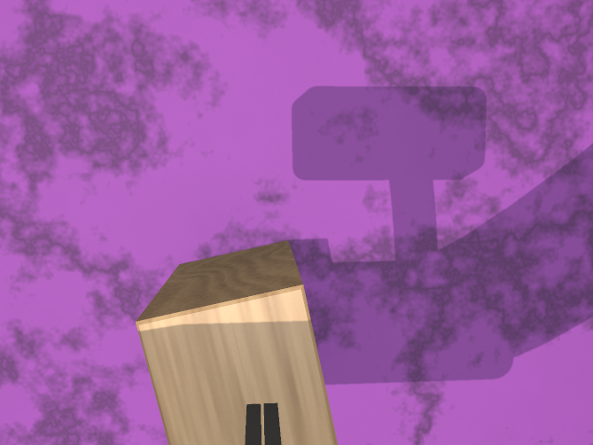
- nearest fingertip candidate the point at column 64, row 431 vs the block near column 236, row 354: block near column 236, row 354
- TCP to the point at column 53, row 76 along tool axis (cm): 6.9
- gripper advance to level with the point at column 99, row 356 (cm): 7.3
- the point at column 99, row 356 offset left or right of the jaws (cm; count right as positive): -6.6
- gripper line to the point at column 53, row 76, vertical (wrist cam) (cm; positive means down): -10.1
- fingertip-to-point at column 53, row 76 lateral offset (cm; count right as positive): -7.8
